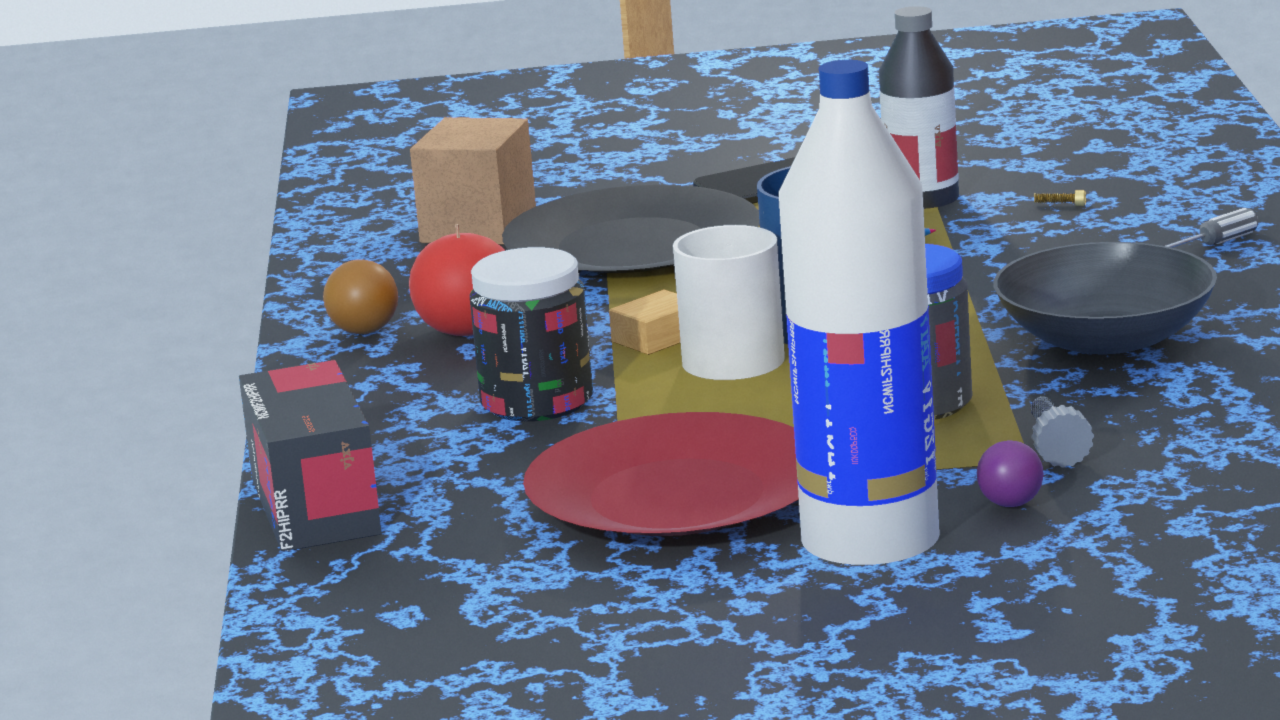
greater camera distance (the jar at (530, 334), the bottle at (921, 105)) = the bottle
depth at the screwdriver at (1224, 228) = 260 centimetres
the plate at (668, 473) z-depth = 226 centimetres
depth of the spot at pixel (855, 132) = 203 centimetres
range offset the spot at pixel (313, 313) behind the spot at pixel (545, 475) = 38 centimetres
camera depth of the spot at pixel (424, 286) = 252 centimetres
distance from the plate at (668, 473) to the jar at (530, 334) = 16 centimetres
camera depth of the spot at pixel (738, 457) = 227 centimetres
